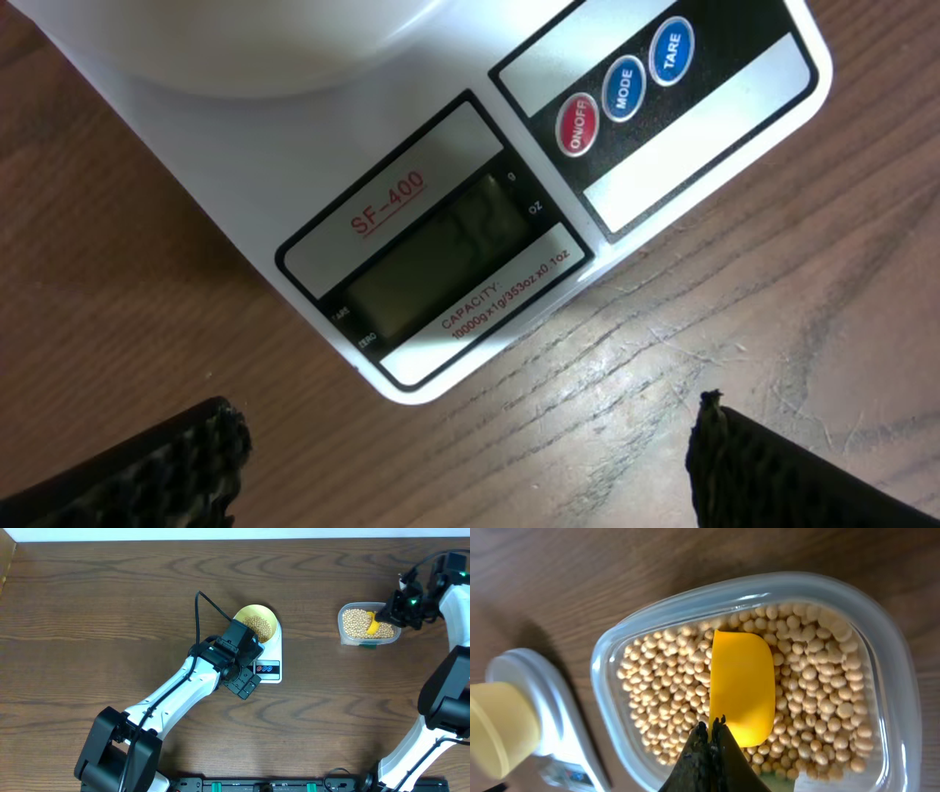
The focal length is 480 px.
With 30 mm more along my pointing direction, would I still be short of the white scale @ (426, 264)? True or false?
true
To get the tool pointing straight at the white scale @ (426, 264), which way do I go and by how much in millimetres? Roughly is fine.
12 mm to the left, 15 mm up
